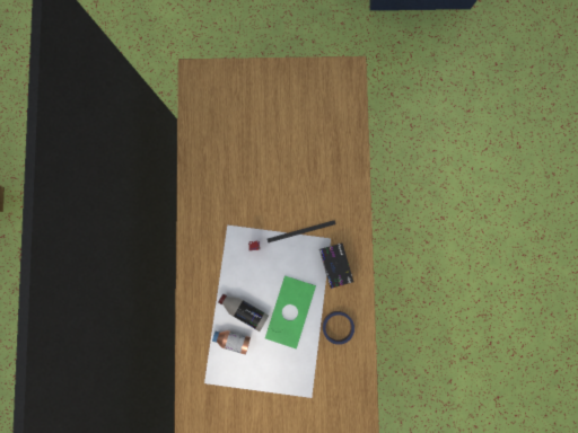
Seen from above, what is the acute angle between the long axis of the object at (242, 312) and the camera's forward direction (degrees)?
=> 60 degrees
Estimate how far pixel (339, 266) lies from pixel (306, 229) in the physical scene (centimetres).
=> 14.9 centimeters
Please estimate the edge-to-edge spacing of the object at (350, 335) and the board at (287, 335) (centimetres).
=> 5.1 centimeters
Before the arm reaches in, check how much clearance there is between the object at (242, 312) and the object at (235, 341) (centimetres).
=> 2.6 centimeters
